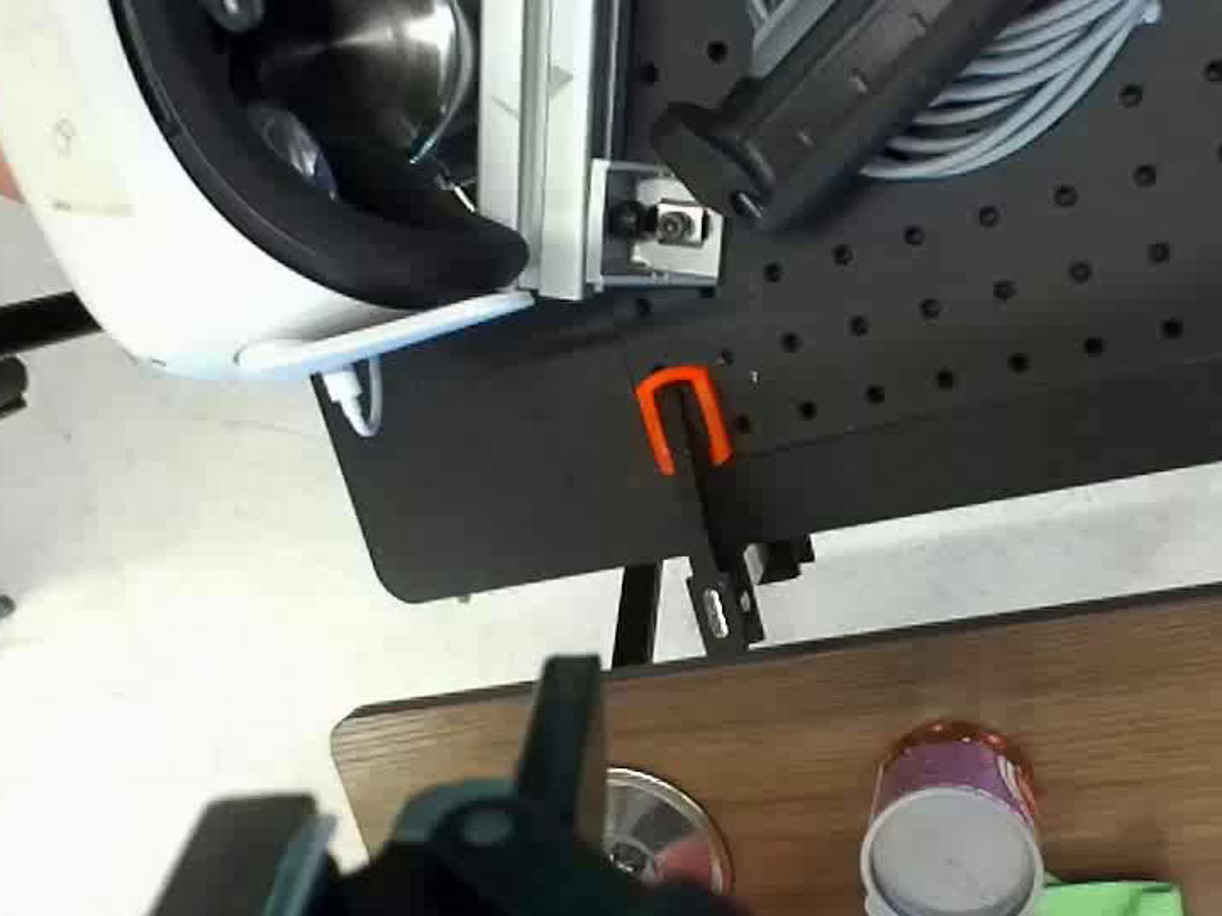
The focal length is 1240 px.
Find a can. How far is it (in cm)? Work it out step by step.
Pixel: (949, 859)
Endpoints: (866, 833), (1036, 833)
Apparent size = 1036 - 866 = 170 px
Physical size ≈ 6.1 cm
Depth = focal length × physical size / apparent size = 1240 × 6.1 / 170 = 44.5 cm
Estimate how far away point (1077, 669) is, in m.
0.485
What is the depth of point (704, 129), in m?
0.391
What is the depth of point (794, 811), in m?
0.527
